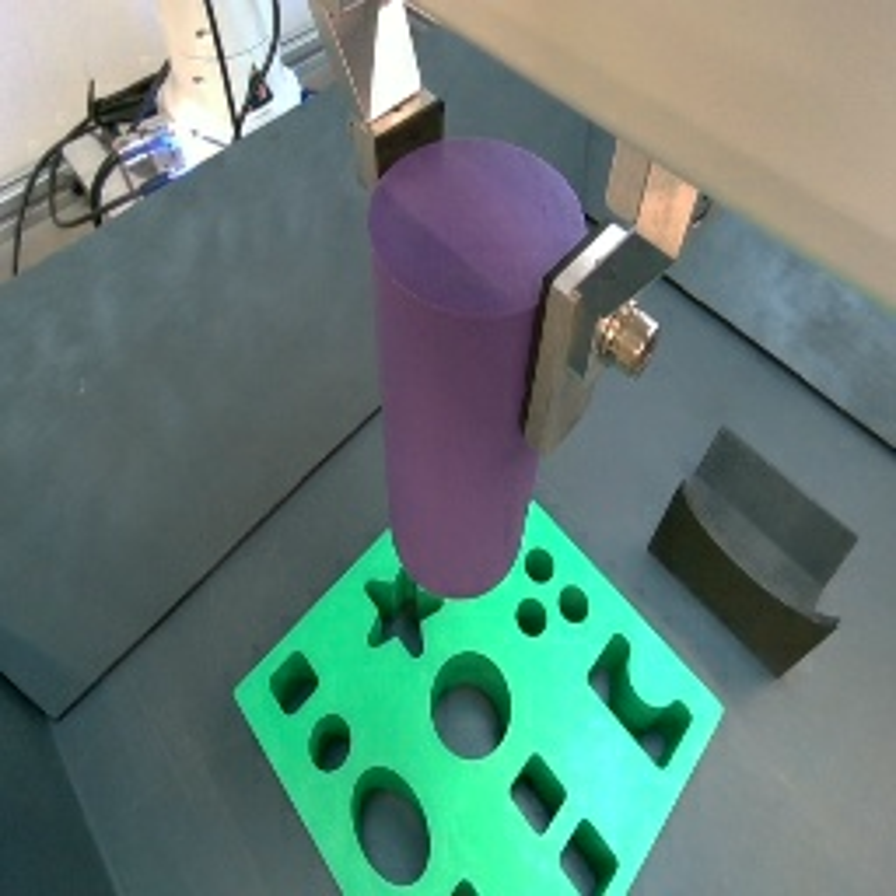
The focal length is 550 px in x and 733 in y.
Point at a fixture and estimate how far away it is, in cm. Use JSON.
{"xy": [754, 547], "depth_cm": 45.9}
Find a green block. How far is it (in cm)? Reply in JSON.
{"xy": [491, 726], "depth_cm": 38.8}
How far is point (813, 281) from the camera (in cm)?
50.6
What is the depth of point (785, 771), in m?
0.382
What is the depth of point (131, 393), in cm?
40.0
